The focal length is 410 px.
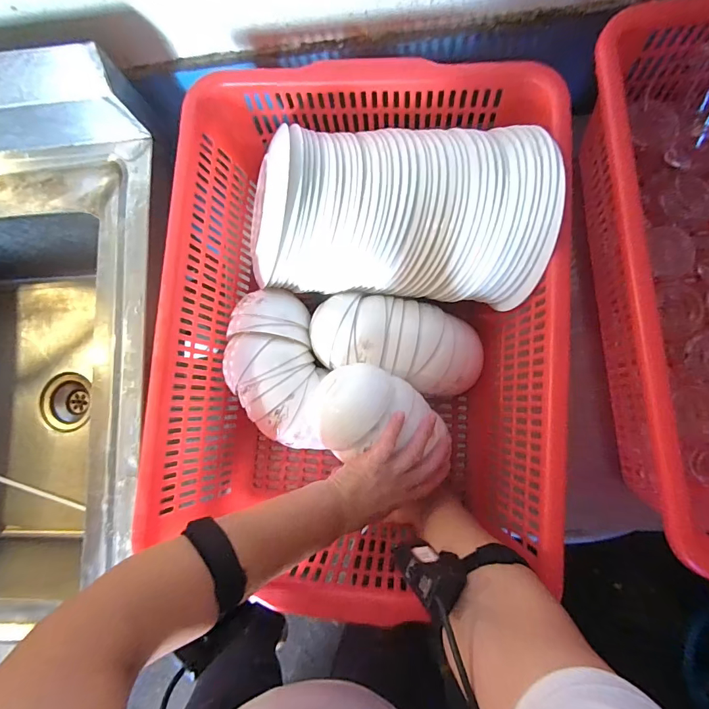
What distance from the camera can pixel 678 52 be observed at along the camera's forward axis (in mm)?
479

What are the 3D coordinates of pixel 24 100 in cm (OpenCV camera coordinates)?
(-39.7, -30.5, 49.8)

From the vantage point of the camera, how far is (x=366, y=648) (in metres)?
0.618

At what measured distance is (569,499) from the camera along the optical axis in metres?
0.629

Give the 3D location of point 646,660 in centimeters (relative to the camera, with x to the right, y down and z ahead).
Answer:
(79.7, 83.3, 113.1)

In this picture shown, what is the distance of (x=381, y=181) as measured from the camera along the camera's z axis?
18.28 inches

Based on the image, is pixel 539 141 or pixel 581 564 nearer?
pixel 539 141

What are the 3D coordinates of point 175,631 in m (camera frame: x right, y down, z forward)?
(-0.129, 0.200, 0.300)

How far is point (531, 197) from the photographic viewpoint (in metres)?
0.424

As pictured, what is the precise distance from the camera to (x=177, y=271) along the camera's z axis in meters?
0.475

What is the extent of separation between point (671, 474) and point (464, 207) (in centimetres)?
32.9

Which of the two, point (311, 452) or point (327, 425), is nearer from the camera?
point (327, 425)

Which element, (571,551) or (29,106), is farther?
(571,551)

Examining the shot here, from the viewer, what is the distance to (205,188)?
1.703 ft

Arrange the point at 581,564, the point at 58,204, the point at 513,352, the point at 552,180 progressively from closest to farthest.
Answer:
the point at 552,180, the point at 513,352, the point at 58,204, the point at 581,564

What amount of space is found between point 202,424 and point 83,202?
1.144ft

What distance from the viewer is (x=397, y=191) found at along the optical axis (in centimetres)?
46.4

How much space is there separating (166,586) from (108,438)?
28.1cm

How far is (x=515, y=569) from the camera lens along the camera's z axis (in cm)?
33.5

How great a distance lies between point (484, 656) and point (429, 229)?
0.391 metres

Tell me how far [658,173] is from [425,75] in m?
0.315

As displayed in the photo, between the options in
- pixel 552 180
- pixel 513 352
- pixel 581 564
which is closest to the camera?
pixel 552 180

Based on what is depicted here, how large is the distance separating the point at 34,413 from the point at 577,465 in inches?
38.38
